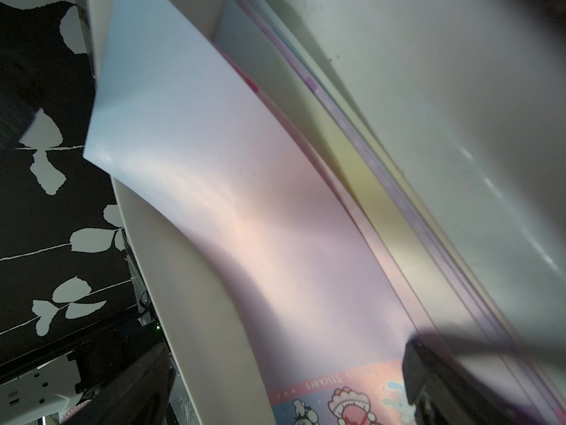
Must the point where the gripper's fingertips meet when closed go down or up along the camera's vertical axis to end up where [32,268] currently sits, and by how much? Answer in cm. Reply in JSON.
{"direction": "down", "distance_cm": 6.8}

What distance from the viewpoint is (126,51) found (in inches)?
3.34

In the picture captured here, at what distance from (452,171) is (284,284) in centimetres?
8.2

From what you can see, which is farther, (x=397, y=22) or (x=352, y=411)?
(x=352, y=411)

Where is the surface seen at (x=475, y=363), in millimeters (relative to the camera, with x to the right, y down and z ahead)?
(67, 49, 81)

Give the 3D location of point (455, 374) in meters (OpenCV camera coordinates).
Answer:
(0.054, 0.047, 0.072)

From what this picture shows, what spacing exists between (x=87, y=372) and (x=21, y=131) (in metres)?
0.454

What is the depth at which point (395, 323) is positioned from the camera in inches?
3.75

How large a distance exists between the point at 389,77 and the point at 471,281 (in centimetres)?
6.6

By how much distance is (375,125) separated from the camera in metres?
0.079

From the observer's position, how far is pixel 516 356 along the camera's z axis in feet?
0.237

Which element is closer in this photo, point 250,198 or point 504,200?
point 504,200

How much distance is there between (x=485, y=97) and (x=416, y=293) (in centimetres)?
6.2

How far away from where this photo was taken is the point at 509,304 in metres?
0.071

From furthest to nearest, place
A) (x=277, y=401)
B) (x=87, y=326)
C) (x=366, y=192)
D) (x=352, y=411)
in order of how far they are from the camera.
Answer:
(x=87, y=326) → (x=277, y=401) → (x=352, y=411) → (x=366, y=192)

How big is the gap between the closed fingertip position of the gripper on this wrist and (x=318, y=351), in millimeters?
31

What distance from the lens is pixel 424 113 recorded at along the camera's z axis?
2.74 inches

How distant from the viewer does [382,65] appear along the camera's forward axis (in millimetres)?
72

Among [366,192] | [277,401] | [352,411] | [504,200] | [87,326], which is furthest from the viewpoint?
[87,326]

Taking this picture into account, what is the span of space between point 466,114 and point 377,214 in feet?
0.125

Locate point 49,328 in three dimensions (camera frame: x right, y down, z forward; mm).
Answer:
(-627, 291, 641)

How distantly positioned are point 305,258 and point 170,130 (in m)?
0.076

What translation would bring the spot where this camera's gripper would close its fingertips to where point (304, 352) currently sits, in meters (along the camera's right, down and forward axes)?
(0.009, 0.015, 0.029)

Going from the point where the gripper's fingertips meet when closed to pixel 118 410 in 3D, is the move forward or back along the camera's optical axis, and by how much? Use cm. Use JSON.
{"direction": "back", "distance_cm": 3.0}

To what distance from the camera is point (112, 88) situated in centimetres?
9.5

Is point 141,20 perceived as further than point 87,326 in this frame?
No

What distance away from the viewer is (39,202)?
512 mm
